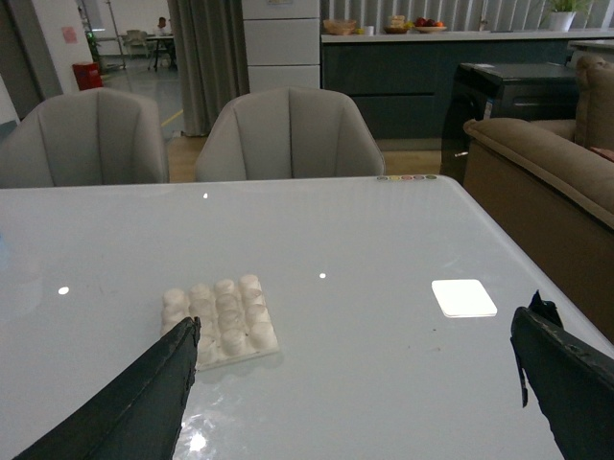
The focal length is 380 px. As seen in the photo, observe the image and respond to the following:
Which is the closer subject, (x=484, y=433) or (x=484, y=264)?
(x=484, y=433)

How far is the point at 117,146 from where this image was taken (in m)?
1.030

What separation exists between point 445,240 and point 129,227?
57.5 centimetres

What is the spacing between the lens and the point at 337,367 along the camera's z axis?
0.418 meters

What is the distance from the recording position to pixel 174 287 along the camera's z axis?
544 millimetres

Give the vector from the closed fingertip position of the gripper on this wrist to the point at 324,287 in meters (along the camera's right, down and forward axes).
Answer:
(0.017, 0.053, 0.443)

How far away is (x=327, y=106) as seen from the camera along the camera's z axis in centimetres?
100.2

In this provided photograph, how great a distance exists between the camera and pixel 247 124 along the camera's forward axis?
3.278 ft

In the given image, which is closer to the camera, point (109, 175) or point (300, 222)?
point (300, 222)

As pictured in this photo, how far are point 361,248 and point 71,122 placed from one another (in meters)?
0.899

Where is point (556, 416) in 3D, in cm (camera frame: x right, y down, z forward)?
(5.5, 4.0, 8.4)

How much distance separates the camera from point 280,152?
102.0cm

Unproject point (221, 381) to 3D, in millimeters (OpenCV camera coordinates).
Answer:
(-91, 156, 402)

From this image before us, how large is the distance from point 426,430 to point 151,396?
348 millimetres

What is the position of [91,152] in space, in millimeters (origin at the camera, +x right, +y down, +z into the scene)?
(-605, -230, 1063)

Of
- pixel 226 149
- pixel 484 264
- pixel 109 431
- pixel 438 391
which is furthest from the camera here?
pixel 226 149

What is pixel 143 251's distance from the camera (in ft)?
2.087

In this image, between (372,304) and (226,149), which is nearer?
(372,304)

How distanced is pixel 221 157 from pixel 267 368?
65.9 cm

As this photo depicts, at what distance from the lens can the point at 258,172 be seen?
102.7 centimetres

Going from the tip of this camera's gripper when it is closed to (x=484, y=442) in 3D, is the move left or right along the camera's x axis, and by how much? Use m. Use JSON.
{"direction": "right", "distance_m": 0.153}

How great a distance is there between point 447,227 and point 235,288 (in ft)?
1.325

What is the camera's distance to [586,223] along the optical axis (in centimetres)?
103.6

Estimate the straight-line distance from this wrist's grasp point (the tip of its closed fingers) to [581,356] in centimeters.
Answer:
5.3

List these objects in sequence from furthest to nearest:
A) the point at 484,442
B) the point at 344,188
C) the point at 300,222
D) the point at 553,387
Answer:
the point at 344,188 → the point at 300,222 → the point at 484,442 → the point at 553,387

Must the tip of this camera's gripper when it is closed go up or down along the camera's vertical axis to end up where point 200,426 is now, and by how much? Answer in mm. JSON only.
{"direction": "down", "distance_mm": 159}

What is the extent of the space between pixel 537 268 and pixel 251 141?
720 millimetres
